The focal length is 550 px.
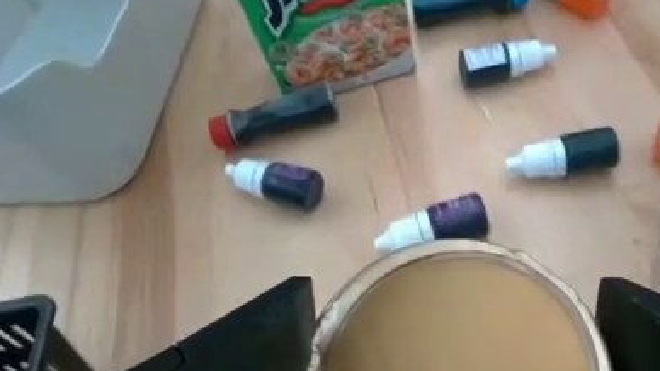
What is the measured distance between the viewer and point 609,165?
9.09 inches

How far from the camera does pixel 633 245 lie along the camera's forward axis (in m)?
0.213

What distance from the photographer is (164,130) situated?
32.2cm

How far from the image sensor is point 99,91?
0.273m

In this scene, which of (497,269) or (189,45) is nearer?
(497,269)

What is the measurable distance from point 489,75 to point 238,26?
166mm

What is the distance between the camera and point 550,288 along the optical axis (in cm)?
9.8

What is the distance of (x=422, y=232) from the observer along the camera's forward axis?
227 mm

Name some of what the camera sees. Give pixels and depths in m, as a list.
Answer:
- grey tray (14,53): 0.389 m

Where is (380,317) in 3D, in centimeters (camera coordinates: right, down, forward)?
(1.0, 2.5, 10.3)

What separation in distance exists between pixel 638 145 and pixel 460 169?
8.4cm

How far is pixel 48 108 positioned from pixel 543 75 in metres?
0.231

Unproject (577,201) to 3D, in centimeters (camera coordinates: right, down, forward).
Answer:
(10.9, 0.7, 23.1)

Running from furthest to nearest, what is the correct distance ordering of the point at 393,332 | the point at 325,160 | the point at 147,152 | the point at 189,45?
1. the point at 189,45
2. the point at 147,152
3. the point at 325,160
4. the point at 393,332

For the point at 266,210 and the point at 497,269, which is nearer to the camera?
the point at 497,269

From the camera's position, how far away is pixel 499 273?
10.2 centimetres

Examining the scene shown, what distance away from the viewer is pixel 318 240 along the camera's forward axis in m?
0.255

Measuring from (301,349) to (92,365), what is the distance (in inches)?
7.29
